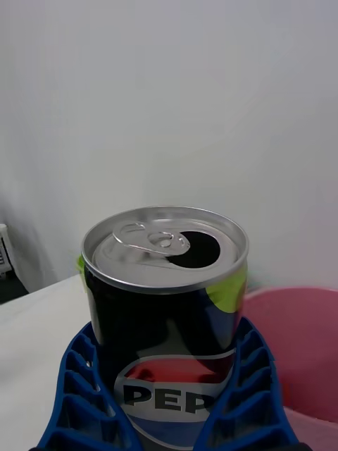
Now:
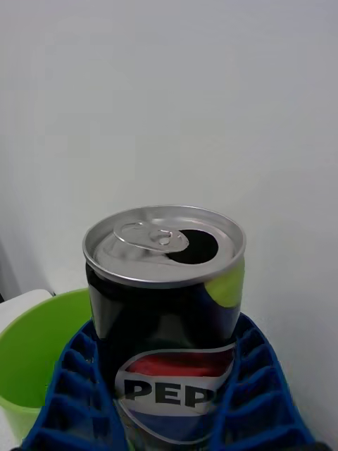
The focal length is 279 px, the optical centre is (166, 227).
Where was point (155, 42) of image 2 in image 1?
[156, 93]
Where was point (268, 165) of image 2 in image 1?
[208, 142]
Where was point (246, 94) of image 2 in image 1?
[196, 112]
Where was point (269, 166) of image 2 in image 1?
[209, 143]
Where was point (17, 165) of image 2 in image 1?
[68, 177]
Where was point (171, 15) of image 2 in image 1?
[162, 81]
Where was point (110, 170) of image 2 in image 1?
[136, 163]
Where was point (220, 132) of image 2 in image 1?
[188, 131]
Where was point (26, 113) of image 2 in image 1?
[78, 138]
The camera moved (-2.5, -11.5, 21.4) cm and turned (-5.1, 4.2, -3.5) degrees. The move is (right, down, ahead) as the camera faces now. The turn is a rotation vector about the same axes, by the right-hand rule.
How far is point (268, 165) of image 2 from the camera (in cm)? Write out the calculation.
Match in image 1: (208, 142)
Lens distortion: small
With the camera's turn undone = (208, 142) rotated by (5.1, -4.2, 3.5) degrees = (194, 117)
Parallax in x = 194 - 268 = -74 px
Pixels from centre = 194 - 166 = 28 px
Depth = (focal length * move right - pixels from centre * move ahead) / parallax = (279 * (-2.5) - 28 * 21.4) / (-74) = (-697.5 - 599.2) / (-74) = -1296.7 / (-74) = 17.5 cm
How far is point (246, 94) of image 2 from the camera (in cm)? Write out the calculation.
Match in image 1: (196, 112)
Lens distortion: small
With the camera's turn undone = (196, 112) rotated by (5.1, -4.2, 3.5) degrees = (184, 84)
Parallax in x = 184 - 246 = -62 px
Pixels from centre = 184 - 166 = 18 px
Depth = (focal length * move right - pixels from centre * move ahead) / parallax = (279 * (-2.5) - 18 * 21.4) / (-62) = (-697.5 - 385.2) / (-62) = -1082.7 / (-62) = 17.5 cm
